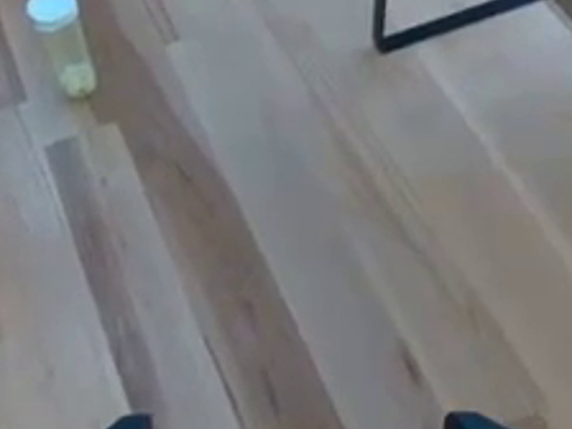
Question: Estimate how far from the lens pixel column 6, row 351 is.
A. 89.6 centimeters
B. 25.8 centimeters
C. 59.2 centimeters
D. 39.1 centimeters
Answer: D

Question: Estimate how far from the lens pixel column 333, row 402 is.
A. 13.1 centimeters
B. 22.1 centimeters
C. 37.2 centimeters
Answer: C

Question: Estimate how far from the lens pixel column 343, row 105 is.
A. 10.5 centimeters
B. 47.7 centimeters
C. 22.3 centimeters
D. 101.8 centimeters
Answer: B

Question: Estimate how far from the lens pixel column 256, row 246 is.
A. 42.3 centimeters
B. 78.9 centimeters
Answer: A

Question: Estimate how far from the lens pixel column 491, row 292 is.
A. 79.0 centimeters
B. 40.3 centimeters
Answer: B

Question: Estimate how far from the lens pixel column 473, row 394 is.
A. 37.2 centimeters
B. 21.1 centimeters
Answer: A

